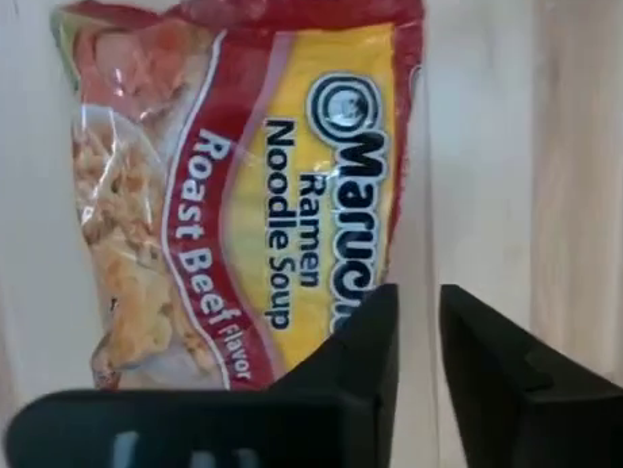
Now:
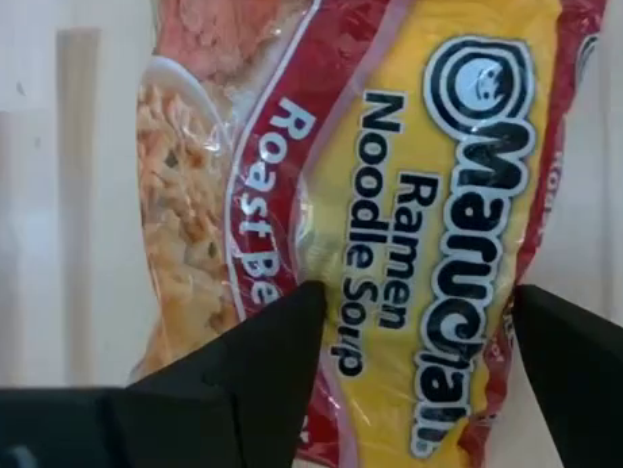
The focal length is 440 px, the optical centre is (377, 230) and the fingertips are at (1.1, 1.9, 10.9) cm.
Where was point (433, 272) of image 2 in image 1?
[332, 242]
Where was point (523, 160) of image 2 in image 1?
[382, 156]
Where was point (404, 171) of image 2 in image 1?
[302, 172]
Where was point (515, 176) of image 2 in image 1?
[378, 167]
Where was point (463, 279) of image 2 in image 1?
[354, 245]
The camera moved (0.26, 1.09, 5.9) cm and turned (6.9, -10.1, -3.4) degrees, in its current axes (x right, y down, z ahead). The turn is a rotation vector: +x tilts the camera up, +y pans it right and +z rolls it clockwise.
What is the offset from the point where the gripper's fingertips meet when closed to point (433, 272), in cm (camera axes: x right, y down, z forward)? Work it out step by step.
In image 1: (332, 242)
Lens distortion: too large to triangulate
Depth ≈ 9.4 cm
Right of the camera = (x − centre x) × depth / focal length = (433 − 377) × 9.4 / 440 = 1.2 cm
Down from the camera = (y − centre y) × depth / focal length = (272 − 230) × 9.4 / 440 = 0.9 cm
From the fingertips = (right, down, depth) − fingertips = (1.2, 0.9, 9.4) − (1.1, 1.9, 10.9) = (0.1, -1.0, -1.5) cm
Between the fingers? maybe
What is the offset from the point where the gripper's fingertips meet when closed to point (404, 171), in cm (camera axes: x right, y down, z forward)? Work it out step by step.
In image 1: (302, 172)
Lens distortion: small
Without the rotation = (302, 172) rotated by (-6.9, 10.1, 3.4) degrees = (383, 224)
Disparity in y = 224 − 171 = 53 px
Pixels from centre = 224 − 230 = -6 px
Depth = (focal length × move down − pixels from centre × move ahead) / disparity = (440 × 1.09 − (-6) × 5.9) / 53 = (479.6 − (-35.4)) / 53 = 515 / 53 = 9.7 cm
Right of the camera = (x − centre x) × depth / focal length = (404 − 377) × 9.7 / 440 = 0.6 cm
Down from the camera = (y − centre y) × depth / focal length = (171 − 230) × 9.7 / 440 = -1.3 cm
From the fingertips = (right, down, depth) − fingertips = (0.6, -1.3, 9.7) − (1.1, 1.9, 10.9) = (-0.5, -3.2, -1.2) cm
Between the fingers? no
